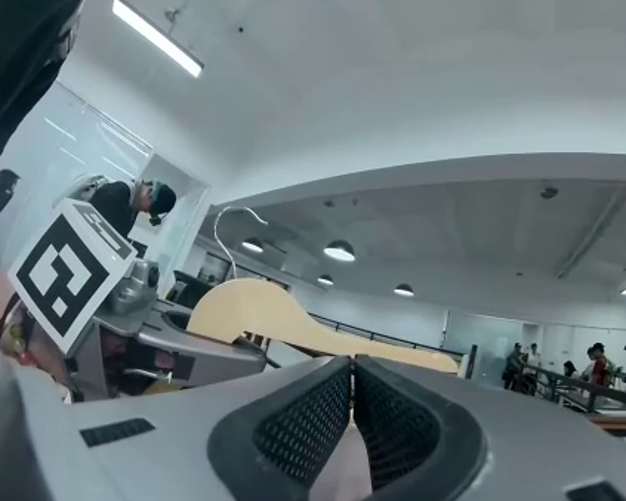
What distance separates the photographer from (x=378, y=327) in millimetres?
5815

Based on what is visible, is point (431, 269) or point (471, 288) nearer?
point (471, 288)

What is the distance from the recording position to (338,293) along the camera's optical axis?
675.1 centimetres

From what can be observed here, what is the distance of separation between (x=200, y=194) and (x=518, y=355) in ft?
26.060

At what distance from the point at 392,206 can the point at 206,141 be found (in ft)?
11.010

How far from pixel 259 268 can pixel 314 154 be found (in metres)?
4.793

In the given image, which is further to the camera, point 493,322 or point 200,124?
point 493,322

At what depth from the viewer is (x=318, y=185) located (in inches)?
74.64

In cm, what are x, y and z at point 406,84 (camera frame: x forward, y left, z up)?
(165.0, -80.5, 153.9)

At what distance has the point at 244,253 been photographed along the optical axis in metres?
6.312

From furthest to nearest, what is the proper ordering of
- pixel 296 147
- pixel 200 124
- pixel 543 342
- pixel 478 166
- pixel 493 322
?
pixel 493 322 > pixel 543 342 > pixel 200 124 > pixel 296 147 > pixel 478 166

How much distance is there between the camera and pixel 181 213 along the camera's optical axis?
3550 millimetres

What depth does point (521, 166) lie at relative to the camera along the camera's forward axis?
2.783 ft

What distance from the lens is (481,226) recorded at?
338.0 cm

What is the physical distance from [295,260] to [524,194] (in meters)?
5.396

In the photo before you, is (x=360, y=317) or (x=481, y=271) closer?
(x=481, y=271)

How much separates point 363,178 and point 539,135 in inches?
46.20

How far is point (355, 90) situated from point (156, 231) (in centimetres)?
475.8

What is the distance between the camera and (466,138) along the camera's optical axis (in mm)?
1058

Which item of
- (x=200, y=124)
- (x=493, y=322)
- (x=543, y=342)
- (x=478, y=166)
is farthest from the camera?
(x=493, y=322)

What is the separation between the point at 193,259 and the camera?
6.138 meters

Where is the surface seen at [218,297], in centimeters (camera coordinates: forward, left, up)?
(19.2, 8.3, -4.1)

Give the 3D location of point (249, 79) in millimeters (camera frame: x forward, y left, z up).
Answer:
(2752, 994, 2439)
